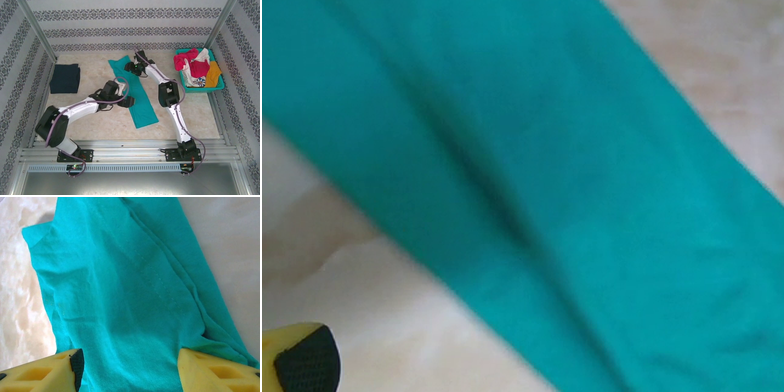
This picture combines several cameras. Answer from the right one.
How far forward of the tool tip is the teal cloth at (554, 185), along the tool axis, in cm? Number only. 12.0
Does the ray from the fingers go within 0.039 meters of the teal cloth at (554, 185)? yes
